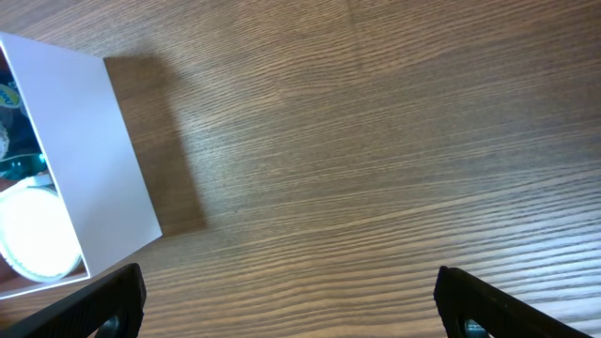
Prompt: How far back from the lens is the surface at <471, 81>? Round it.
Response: Estimated at 25 cm.

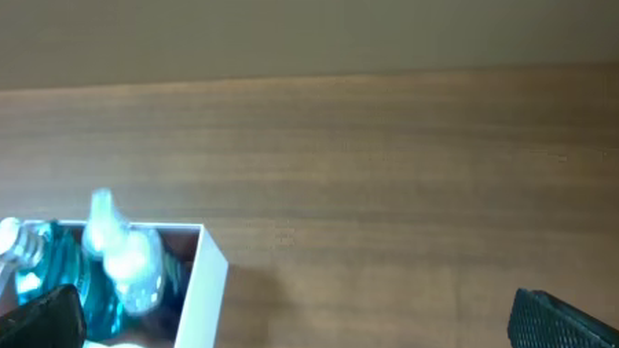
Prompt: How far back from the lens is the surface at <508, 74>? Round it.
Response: Estimated at 60 cm.

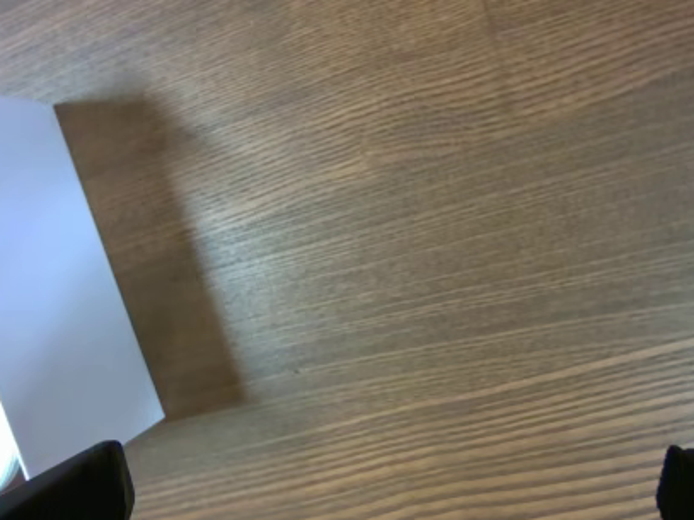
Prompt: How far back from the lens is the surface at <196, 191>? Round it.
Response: Estimated at 31 cm.

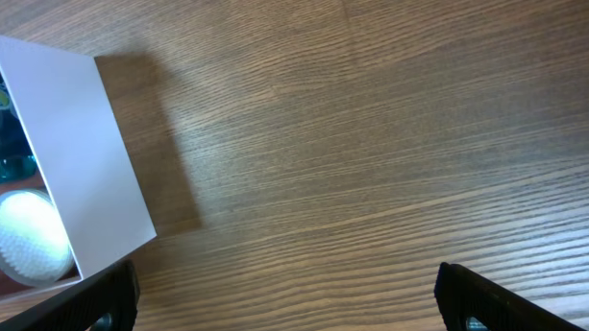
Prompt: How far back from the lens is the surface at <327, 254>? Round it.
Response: Estimated at 29 cm.

